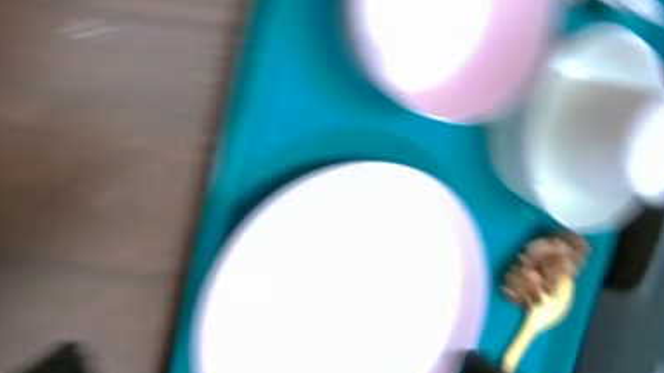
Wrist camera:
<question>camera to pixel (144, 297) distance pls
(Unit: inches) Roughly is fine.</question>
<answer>It's about 11 inches away.</answer>
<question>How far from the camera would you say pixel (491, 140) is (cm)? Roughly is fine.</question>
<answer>36 centimeters or so.</answer>
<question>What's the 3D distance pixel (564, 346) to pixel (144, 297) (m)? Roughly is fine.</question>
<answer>0.31 meters or so.</answer>
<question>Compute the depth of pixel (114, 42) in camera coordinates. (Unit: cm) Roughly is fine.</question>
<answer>The camera is 25 centimeters from pixel (114, 42).</answer>
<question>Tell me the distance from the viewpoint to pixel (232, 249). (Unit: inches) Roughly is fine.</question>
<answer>The depth is 11 inches.</answer>
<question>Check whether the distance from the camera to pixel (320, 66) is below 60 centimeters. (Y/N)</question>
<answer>Y</answer>
